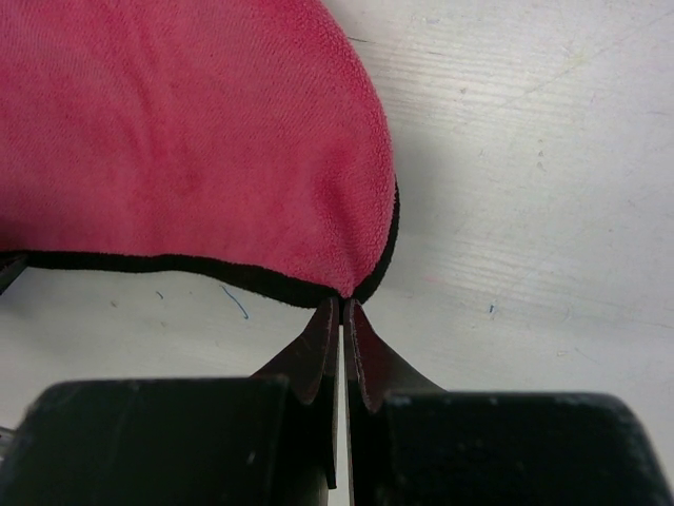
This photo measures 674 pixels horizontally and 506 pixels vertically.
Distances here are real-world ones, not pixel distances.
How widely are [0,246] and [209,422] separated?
27.5 centimetres

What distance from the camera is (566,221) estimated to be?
190 mm

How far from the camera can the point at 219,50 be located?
18.1 cm

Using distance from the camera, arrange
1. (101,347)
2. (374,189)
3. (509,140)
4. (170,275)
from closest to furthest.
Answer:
(374,189), (509,140), (170,275), (101,347)

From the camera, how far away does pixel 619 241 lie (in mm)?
189

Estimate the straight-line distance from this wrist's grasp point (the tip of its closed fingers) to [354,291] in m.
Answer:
0.018

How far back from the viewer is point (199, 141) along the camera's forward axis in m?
0.198

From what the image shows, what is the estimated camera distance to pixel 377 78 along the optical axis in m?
0.185

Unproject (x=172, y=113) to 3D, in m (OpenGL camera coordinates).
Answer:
(-0.082, 0.069, -0.195)

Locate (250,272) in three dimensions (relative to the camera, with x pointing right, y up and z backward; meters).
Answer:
(-0.050, -0.007, -0.215)

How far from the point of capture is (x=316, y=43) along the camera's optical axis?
166 mm

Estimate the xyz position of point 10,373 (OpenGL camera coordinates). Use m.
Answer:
(-0.218, -0.074, -0.266)

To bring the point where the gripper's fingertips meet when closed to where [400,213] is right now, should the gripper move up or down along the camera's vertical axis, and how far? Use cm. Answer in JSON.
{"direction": "up", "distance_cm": 4.0}

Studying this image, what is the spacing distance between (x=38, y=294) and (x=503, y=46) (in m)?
0.284

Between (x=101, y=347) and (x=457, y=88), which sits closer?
(x=457, y=88)

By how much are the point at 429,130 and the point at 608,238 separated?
0.097 metres

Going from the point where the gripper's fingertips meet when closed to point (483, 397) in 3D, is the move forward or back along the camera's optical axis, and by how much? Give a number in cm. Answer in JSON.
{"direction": "back", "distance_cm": 11.6}

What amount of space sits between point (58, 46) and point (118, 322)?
14.6 cm

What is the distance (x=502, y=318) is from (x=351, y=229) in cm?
9.5

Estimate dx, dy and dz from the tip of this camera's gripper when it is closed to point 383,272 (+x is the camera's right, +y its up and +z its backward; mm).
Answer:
(18, 12, -33)

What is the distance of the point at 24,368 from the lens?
0.263 metres

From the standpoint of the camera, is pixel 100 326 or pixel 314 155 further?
pixel 100 326

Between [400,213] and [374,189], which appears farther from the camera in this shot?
[400,213]

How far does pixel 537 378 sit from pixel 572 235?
0.252 ft

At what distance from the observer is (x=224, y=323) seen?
23.2 centimetres

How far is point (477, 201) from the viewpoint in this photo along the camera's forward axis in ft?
0.636

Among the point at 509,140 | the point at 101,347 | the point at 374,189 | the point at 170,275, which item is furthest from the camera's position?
the point at 101,347
